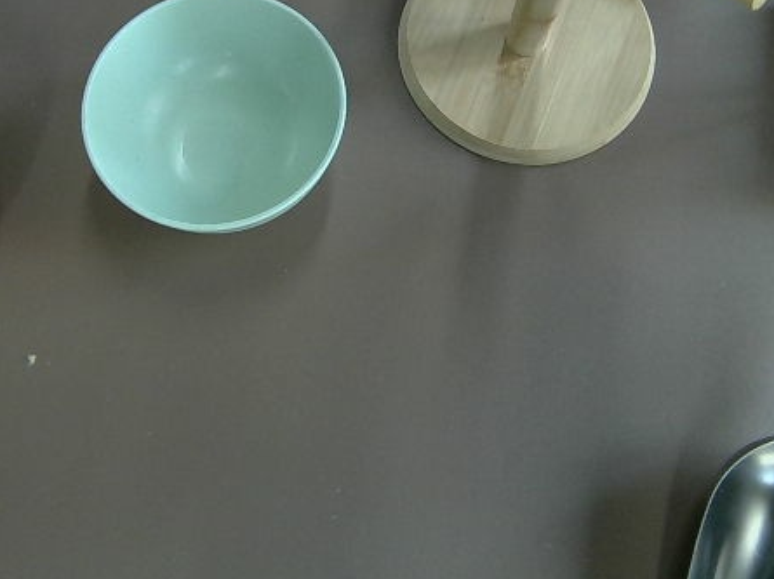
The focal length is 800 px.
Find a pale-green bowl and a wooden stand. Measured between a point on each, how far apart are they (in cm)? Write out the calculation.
Pale-green bowl: pixel (214, 96), depth ~ 45.8 cm
Wooden stand: pixel (524, 35), depth ~ 44.5 cm
Difference across the image ~ 17.7 cm
Depth difference = 45.8 - 44.5 = 1.3 cm
Distance = sqrt(difference across the image**2 + depth difference**2) = sqrt(17.7**2 + 1.3**2) = 17.7 cm
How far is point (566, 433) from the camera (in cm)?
40.9
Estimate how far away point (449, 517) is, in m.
0.396
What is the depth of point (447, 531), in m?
0.394
